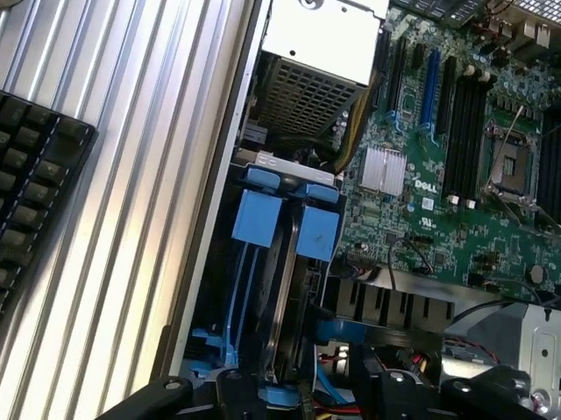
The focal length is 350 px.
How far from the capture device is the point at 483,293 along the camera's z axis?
36.6 centimetres

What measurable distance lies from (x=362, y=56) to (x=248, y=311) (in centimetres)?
16.1

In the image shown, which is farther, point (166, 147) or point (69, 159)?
point (166, 147)

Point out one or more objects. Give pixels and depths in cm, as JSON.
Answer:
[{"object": "disk", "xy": [287, 303], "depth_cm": 18.1}, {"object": "keyboard", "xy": [35, 185], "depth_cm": 26.3}]

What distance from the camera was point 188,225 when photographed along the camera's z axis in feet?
1.058

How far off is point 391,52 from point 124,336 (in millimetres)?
385

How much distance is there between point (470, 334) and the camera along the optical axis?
31.6cm

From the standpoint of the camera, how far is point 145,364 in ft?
0.998

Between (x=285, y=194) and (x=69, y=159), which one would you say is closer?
(x=285, y=194)

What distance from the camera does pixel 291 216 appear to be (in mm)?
195

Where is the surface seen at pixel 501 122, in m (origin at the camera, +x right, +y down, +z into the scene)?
(0.252, -0.105, 0.388)

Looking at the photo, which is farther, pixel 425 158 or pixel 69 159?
pixel 425 158

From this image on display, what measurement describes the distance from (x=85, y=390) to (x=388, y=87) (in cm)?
40.5

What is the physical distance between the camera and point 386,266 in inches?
13.23

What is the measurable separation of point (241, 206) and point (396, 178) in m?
0.213

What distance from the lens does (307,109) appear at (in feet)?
0.754

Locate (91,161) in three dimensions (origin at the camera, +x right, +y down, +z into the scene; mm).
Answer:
(-169, -47, 308)

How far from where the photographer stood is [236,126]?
0.164 metres
